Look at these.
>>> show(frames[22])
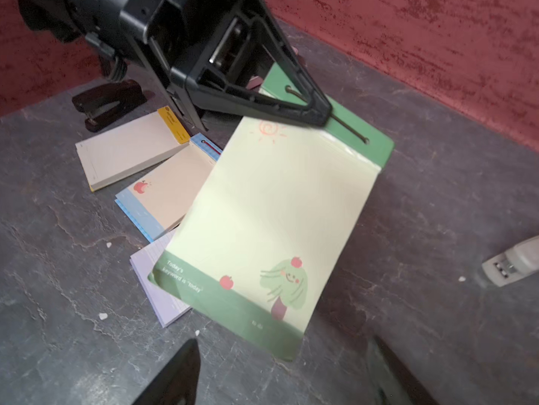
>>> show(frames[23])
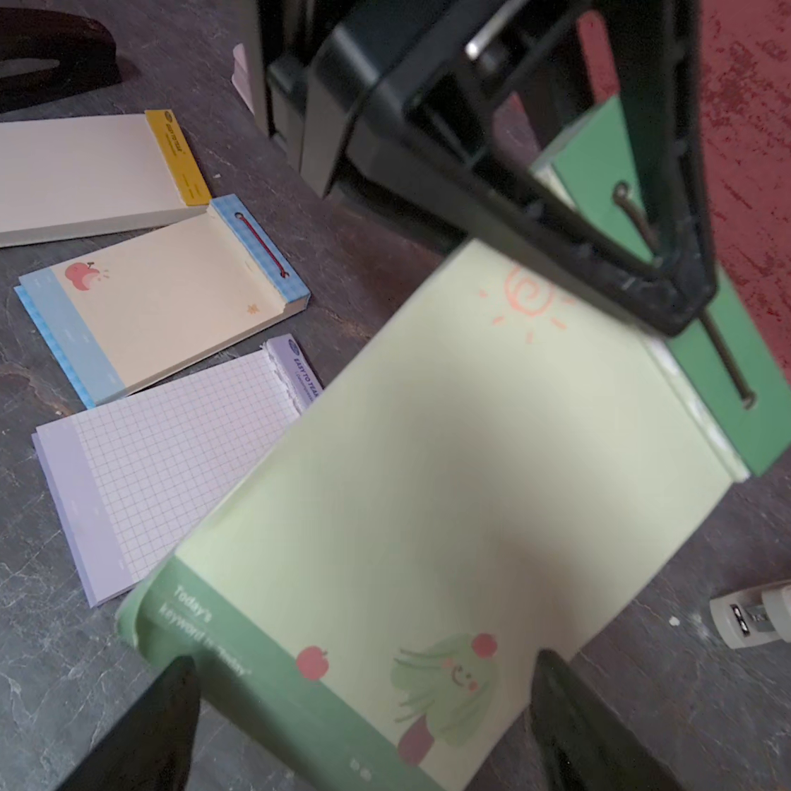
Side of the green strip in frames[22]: left.
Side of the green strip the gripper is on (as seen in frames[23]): right
